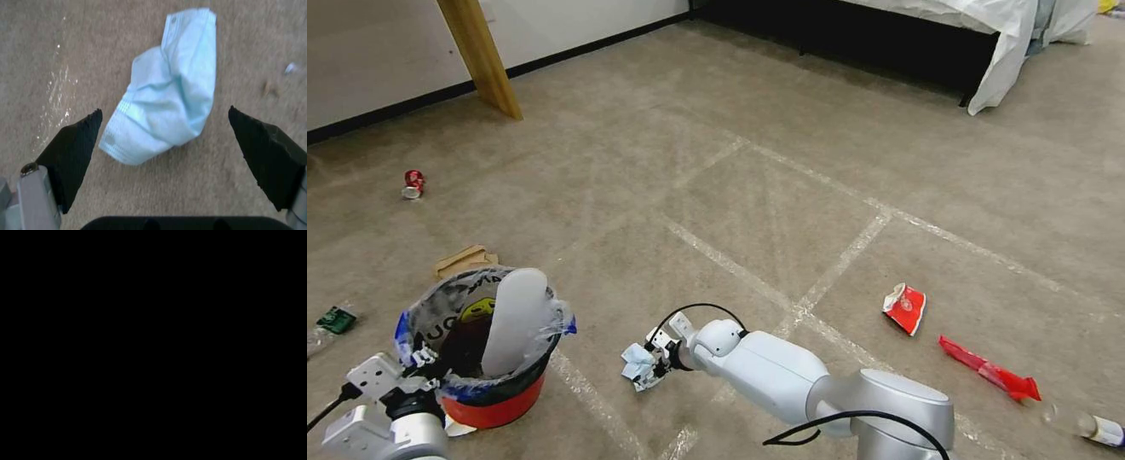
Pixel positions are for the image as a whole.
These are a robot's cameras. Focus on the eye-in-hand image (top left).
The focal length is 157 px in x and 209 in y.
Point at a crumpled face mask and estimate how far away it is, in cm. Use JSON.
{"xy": [167, 95], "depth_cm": 12.9}
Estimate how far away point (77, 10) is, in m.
0.198
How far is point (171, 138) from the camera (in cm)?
12.6
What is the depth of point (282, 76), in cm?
13.9
